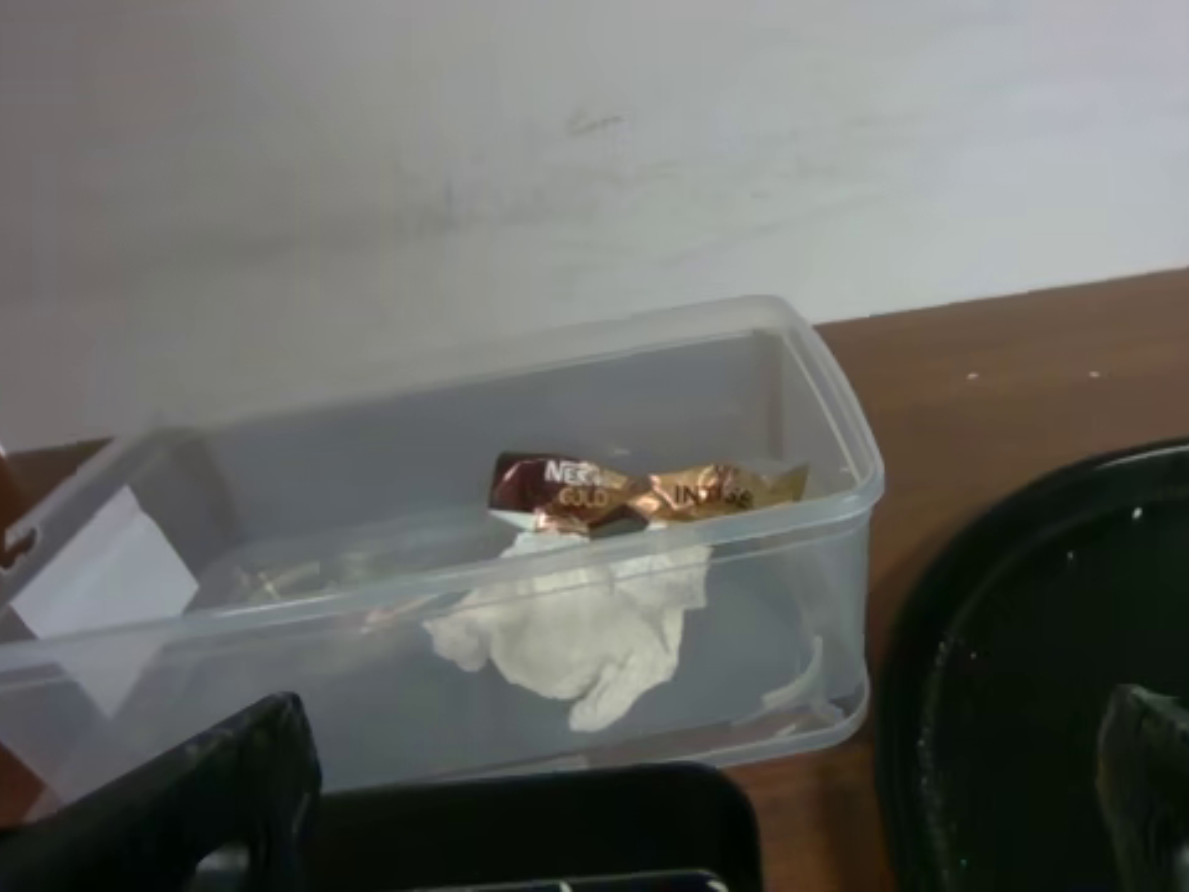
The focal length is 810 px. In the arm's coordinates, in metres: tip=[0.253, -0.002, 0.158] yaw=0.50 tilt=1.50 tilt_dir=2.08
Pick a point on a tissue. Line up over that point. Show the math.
Tissue: pixel (575, 630)
Going straight down, the gripper lands: below the picture
Offset right in the picture ≈ -0.058 m
Offset up in the picture ≈ 0.131 m
Picture right, in the arm's axes = (cos(yaw), sin(yaw)) = (cos(0.50), sin(0.50)) = (0.878, 0.479)
Picture up, in the arm's axes = (-sin(yaw), cos(yaw)) = (-0.479, 0.878)
Move = offset right × picture right + offset up × picture up = -0.058 × (0.878, 0.479) + 0.131 × (-0.479, 0.878) = (-0.114, 0.087) m
New position = tip + move = (0.253, -0.002) + (-0.114, 0.087) = (0.139, 0.085) m
Distance to move = √((-0.114)² + 0.087²) = 0.143 m
Lined up already (within 0.02 m)? 0.143 ≥ 0.02, so no
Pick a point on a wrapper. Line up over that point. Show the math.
Wrapper: pixel (640, 491)
Going straight down, the gripper lands: below the picture
Offset right in the picture ≈ -0.055 m
Offset up in the picture ≈ 0.267 m
Picture right, in the arm's axes = (cos(yaw), sin(yaw)) = (cos(0.50), sin(0.50)) = (0.878, 0.479)
Picture up, in the arm's axes = (-sin(yaw), cos(yaw)) = (-0.479, 0.878)
Move = offset right × picture right + offset up × picture up = -0.055 × (0.878, 0.479) + 0.267 × (-0.479, 0.878) = (-0.176, 0.208) m
New position = tip + move = (0.253, -0.002) + (-0.176, 0.208) = (0.077, 0.206) m
Distance to move = √((-0.176)² + 0.208²) = 0.272 m
Lined up already (within 0.02 m)? 0.272 ≥ 0.02, so no
